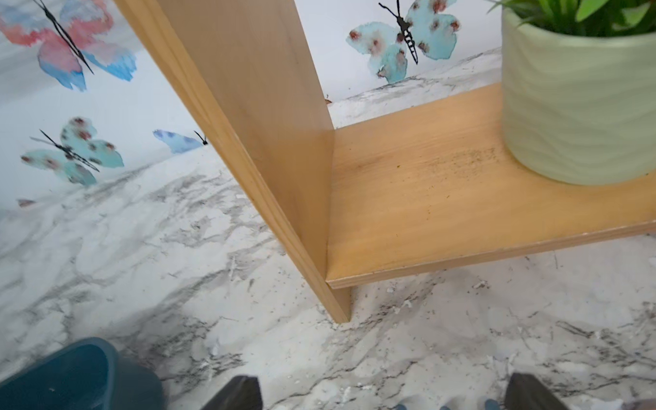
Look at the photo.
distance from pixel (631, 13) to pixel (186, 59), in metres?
about 0.164 metres
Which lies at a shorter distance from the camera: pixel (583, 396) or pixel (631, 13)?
pixel (631, 13)
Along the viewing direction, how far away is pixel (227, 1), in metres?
about 0.151 metres
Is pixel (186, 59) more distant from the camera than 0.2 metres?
no
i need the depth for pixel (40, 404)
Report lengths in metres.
about 0.309 metres
